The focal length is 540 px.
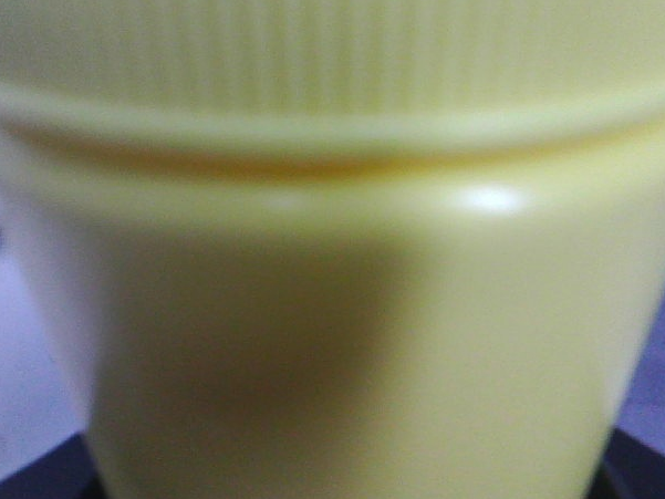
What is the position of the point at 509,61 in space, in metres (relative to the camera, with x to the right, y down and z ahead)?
(0.063, -0.067, 0.194)

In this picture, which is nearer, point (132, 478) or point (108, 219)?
point (132, 478)

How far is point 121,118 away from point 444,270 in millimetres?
117

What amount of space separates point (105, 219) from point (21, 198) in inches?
3.52

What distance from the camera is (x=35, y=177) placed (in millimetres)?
195

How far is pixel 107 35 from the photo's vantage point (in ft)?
0.535

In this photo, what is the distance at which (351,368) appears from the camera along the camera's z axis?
0.113 m

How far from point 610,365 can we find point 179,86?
235mm

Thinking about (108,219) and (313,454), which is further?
(108,219)

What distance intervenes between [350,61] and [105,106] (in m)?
0.083

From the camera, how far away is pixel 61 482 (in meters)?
0.089

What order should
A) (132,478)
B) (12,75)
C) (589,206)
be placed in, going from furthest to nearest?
(589,206)
(12,75)
(132,478)

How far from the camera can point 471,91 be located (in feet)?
0.613

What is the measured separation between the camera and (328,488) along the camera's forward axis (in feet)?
0.348

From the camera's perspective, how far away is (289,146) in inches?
6.45

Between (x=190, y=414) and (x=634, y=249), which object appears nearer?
(x=190, y=414)

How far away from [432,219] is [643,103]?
7.63 inches

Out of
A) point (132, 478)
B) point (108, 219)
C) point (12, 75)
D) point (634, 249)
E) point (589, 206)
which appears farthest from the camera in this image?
point (634, 249)

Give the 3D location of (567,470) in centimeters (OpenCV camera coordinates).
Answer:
(2.9, 2.8, 7.0)

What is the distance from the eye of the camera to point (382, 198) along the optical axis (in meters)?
0.139

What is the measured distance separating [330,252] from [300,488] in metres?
0.048

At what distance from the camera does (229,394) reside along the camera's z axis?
111 mm

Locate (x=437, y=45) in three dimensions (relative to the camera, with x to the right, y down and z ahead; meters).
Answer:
(0.033, -0.064, 0.171)
